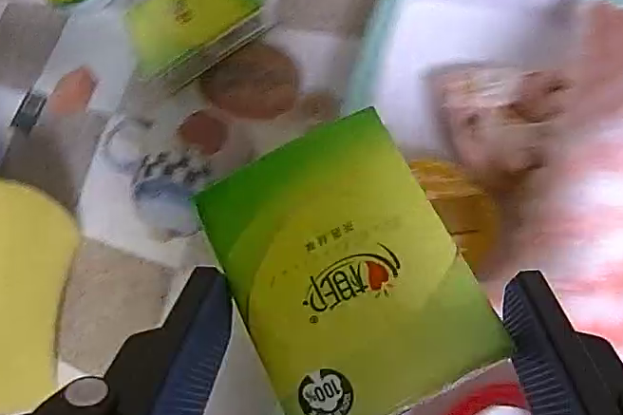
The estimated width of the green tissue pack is 0.046 metres.
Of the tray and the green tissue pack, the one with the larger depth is the tray.
